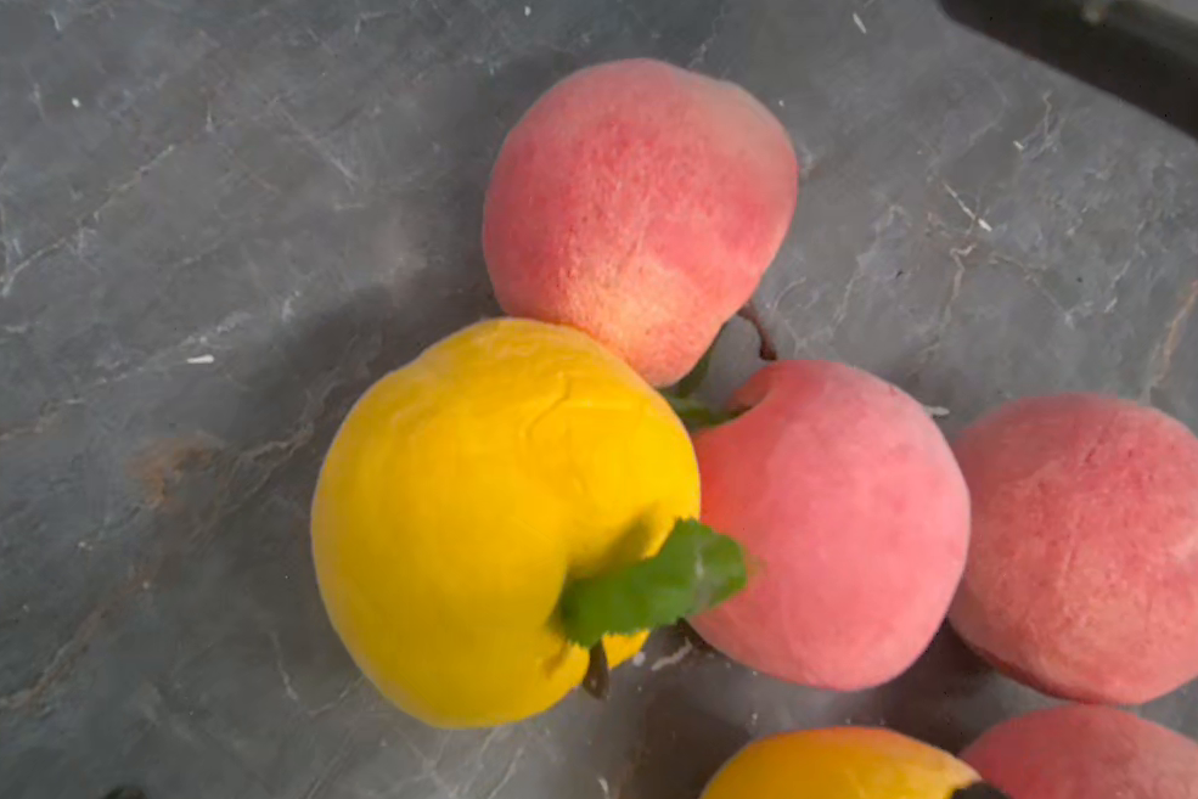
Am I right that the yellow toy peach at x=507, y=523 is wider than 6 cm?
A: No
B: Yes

B: Yes

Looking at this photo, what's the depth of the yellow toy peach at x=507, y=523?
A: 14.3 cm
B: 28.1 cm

A: 14.3 cm

